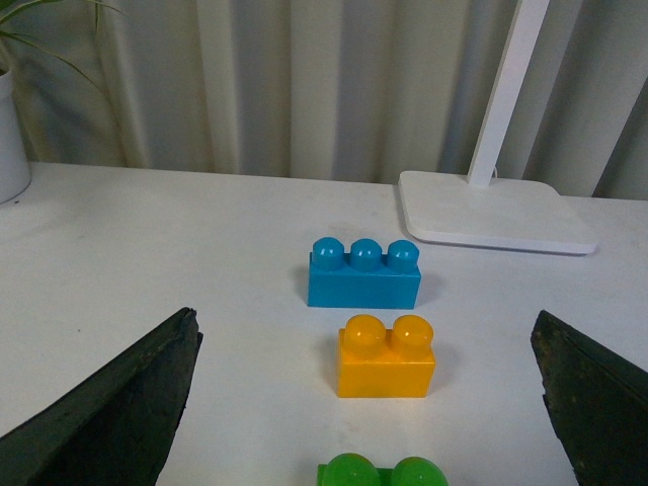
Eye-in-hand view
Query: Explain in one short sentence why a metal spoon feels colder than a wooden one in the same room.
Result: Metal conducts heat away from your hand faster than wood does.
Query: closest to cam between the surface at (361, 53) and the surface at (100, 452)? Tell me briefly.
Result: The surface at (100, 452) is in front.
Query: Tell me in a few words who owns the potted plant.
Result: Can't tell from the photo.
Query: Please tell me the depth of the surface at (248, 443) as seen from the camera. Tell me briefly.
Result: Roughly 25.2 cm.
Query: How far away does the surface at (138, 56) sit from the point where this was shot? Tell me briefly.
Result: Somewhere near 54.8 cm.
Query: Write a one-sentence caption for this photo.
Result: Colourful toy bricks sit in a line on a white table in front of a pale curtain.
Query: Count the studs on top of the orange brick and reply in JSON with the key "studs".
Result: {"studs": 2}
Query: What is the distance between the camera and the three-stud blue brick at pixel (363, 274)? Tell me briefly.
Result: Roughly 34.1 cm from the viewpoint.
